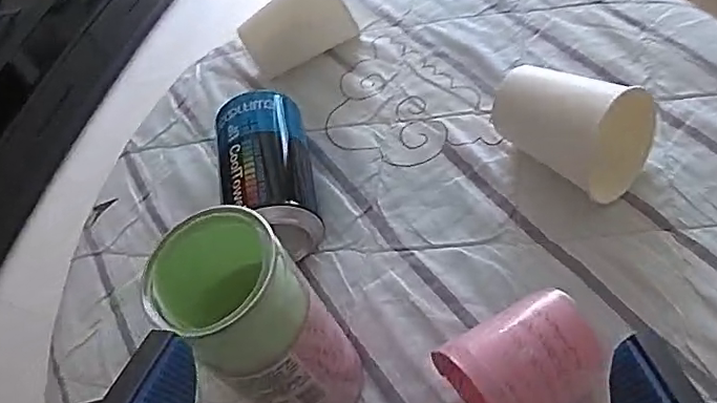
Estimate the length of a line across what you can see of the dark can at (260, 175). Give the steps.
Physical size ~ 6.0 cm
Endpoints: (220, 183), (310, 166)
Size in pixels = sqrt((310 - 220)**2 + (183 - 166)**2) = 92 px
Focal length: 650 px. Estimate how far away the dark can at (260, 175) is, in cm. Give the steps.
Distance from the camera = focal length * physical size / size in pixels = 650 * 6.0 / 92 = 42.4 cm
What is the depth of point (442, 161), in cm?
44.9
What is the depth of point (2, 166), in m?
1.525
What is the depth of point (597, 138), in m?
0.351
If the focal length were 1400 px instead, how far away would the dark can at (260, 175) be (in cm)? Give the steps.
Distance from the camera = focal length * physical size / size in pixels = 1400 * 6.0 / 92 = 91.3 cm
